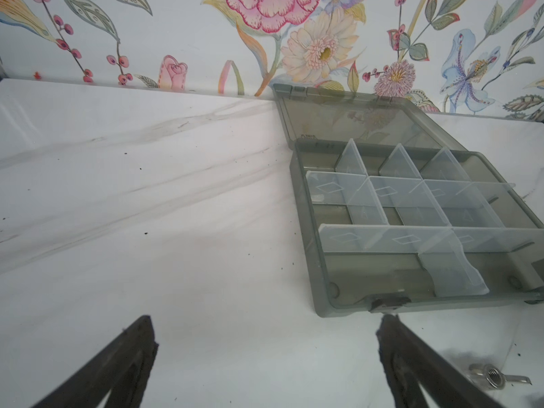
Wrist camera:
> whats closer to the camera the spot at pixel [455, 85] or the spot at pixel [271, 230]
the spot at pixel [271, 230]
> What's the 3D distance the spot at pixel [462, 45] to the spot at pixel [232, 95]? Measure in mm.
470 mm
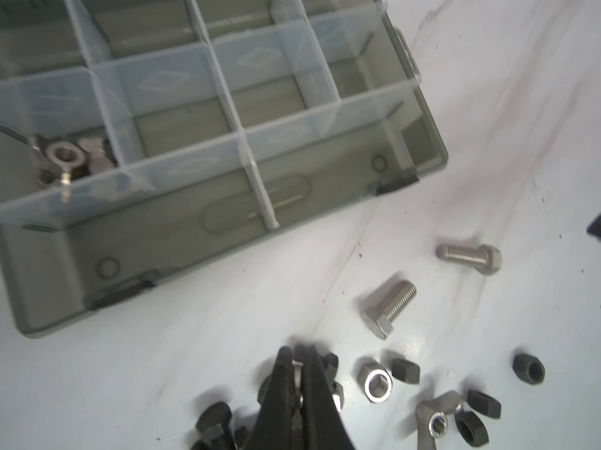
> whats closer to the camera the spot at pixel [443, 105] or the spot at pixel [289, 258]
the spot at pixel [289, 258]
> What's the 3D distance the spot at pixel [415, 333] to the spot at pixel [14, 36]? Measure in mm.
378 mm
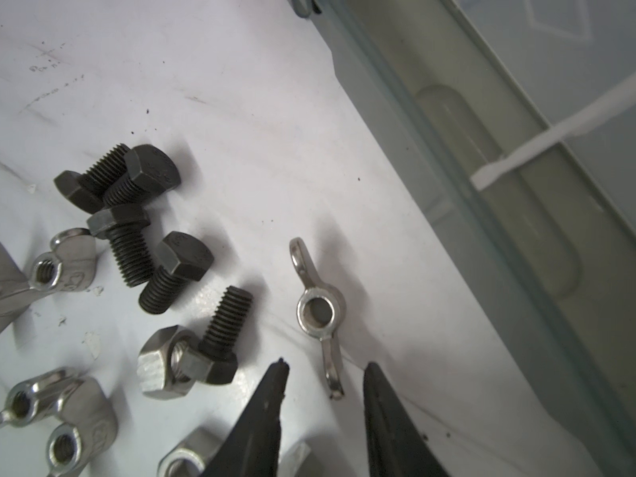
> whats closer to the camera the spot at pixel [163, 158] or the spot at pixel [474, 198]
the spot at pixel [474, 198]
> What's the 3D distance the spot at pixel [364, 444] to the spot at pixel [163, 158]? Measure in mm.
151 mm
